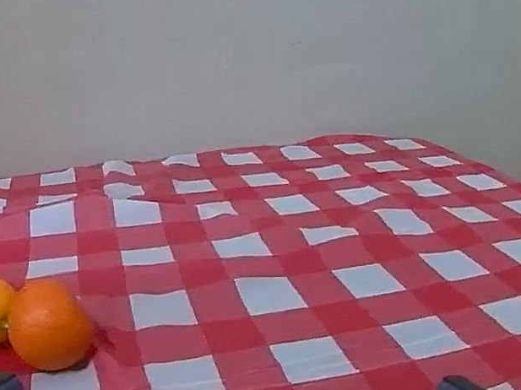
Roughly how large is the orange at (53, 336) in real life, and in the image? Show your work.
Actual size: about 3.9 cm
Edge pixels: (21, 288), (73, 366)
Size in pixels = sqrt((73 - 21)^2 + (366 - 288)^2) = 94 px
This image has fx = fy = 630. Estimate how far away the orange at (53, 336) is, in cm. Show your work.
Distance from the camera = focal length * actual size / size in pixels = 630 * 3.9 / 94 = 26.1 cm
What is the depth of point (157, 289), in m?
0.33
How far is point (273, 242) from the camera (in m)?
0.38
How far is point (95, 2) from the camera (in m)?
0.51
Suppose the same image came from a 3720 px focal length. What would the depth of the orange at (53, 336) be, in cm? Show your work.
Distance from the camera = focal length * actual size / size in pixels = 3720 * 3.9 / 94 = 154.3 cm
